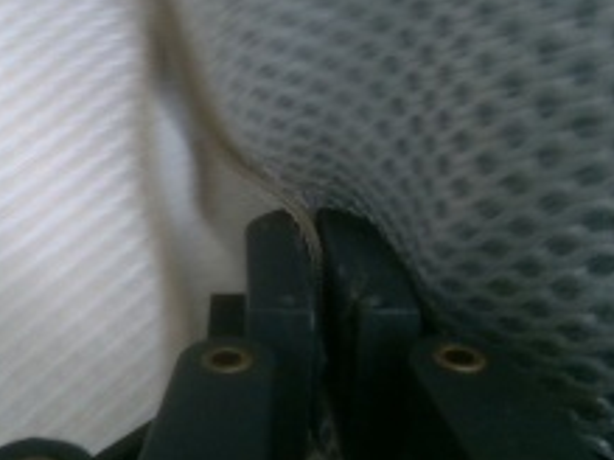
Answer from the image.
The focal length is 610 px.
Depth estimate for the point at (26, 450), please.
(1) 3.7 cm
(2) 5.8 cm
(2)
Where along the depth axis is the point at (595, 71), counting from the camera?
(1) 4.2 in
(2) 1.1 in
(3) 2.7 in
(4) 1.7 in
(3)
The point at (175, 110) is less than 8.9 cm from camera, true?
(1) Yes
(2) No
(2)
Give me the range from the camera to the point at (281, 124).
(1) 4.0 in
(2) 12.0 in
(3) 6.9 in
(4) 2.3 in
(1)
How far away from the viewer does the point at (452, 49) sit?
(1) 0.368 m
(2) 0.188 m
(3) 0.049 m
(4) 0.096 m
(4)
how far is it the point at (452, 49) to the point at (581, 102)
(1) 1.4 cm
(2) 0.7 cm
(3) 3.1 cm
(3)
